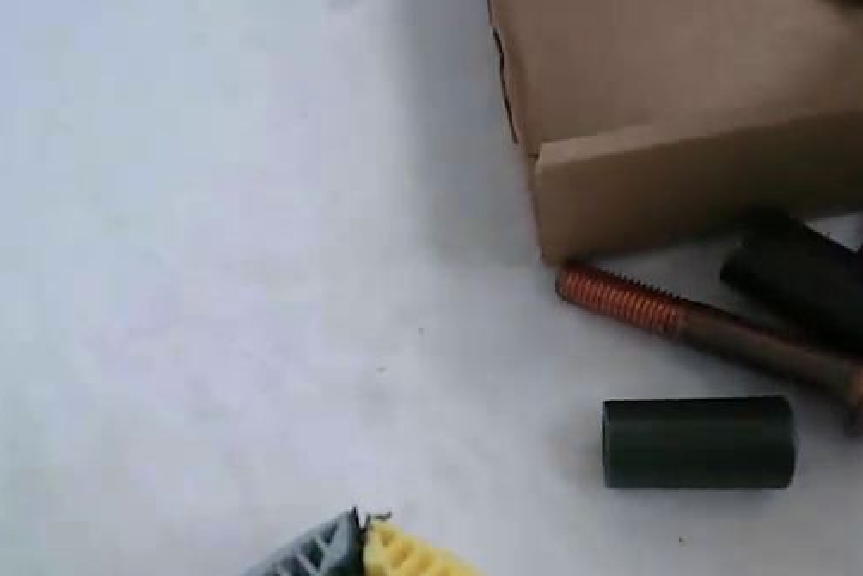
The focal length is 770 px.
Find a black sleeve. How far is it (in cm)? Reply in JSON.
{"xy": [697, 444], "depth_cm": 15.0}
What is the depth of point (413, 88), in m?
0.215
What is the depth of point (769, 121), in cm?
13.9
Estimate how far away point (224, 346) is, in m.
0.201
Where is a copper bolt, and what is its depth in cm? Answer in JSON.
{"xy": [731, 332], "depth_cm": 16.2}
